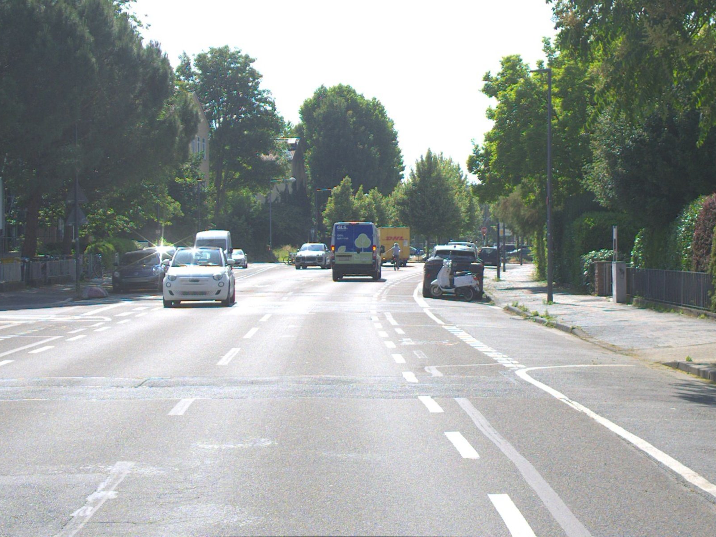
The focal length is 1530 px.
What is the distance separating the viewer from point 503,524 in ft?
27.2

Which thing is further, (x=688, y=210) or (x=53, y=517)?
(x=688, y=210)

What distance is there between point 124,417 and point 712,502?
5.72 metres

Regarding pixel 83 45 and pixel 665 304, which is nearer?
pixel 665 304

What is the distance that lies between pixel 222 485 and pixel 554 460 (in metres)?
2.64

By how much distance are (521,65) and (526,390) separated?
38.5m

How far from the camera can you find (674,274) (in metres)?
36.3

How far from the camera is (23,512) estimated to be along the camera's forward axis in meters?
8.43

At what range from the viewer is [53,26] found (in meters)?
48.7

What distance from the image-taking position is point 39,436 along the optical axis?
38.3 ft

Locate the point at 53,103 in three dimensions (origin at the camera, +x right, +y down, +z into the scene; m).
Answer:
(-9.77, -5.25, 48.98)

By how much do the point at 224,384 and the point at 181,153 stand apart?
41.9 m

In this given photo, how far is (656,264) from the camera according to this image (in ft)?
127

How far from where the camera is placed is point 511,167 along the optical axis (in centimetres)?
5441

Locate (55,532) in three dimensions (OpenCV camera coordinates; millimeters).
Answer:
(-1556, 1346, 7855)

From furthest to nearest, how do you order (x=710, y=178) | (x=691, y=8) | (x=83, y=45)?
1. (x=83, y=45)
2. (x=710, y=178)
3. (x=691, y=8)

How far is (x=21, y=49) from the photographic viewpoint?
162 ft

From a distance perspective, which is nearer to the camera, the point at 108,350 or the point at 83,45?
the point at 108,350

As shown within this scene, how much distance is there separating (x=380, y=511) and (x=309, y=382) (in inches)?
318

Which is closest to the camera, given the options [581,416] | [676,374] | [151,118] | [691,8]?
[581,416]

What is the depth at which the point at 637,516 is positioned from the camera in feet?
27.9

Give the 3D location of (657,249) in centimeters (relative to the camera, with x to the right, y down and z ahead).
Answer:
(754, -47, 3881)

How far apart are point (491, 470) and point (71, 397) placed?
5.99 m
